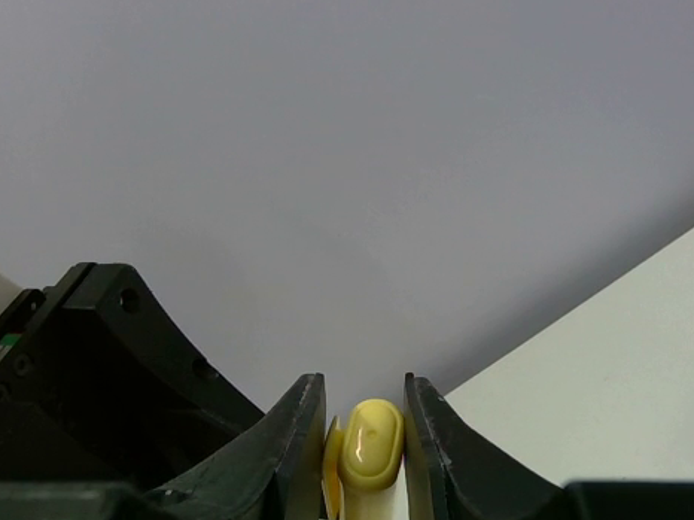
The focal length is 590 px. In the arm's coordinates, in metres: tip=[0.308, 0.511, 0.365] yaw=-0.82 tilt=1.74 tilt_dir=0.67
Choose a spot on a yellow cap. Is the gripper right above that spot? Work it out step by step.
Yellow cap: at (373, 450)
Going straight down, the gripper lands: below the image
Offset right in the image ~ 0.004 m
Offset up in the image ~ -0.023 m (measured in the arm's xy plane; from this camera angle, the point appears above the landing spot)
Image right, in the arm's axes = (cos(yaw), sin(yaw)) = (cos(-0.82), sin(-0.82)) = (0.682, -0.731)
Image up, in the arm's axes = (-sin(yaw), cos(yaw)) = (0.731, 0.682)
Move = offset right * image right + offset up * image up = 0.004 * (0.682, -0.731) + (-0.023) * (0.731, 0.682) = (-0.014, -0.019) m
Goal = tip + move = (0.308, 0.511) + (-0.014, -0.019) = (0.294, 0.492) m
Distance to move = sqrt((-0.014)**2 + (-0.019)**2) = 0.024 m
Lined up (within 0.02 m)? 0.024 >= 0.02, so no
